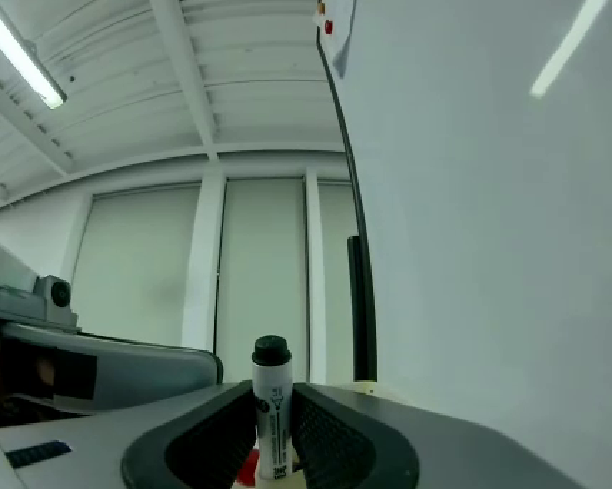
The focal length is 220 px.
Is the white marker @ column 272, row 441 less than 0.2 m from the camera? Yep
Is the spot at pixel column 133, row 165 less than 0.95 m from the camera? Nope
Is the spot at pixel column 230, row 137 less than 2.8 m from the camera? Yep
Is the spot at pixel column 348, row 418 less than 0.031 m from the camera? Nope
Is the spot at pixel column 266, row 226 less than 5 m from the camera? Yep
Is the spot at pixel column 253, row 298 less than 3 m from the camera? Yep
